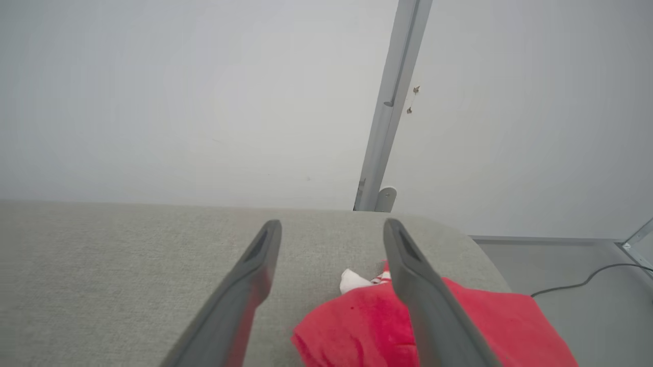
<question>From where the camera stands, is pixel (449,214) or pixel (355,160) closer?
a: pixel (355,160) b: pixel (449,214)</question>
<answer>a</answer>
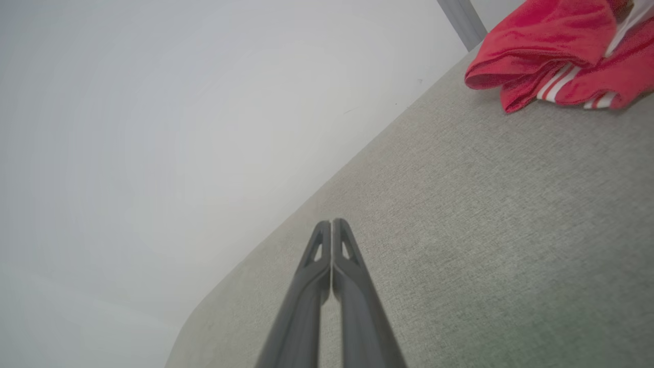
<question>From where the camera stands, is pixel (379,164) or pixel (603,293) closer?
a: pixel (379,164) b: pixel (603,293)</question>
<answer>b</answer>
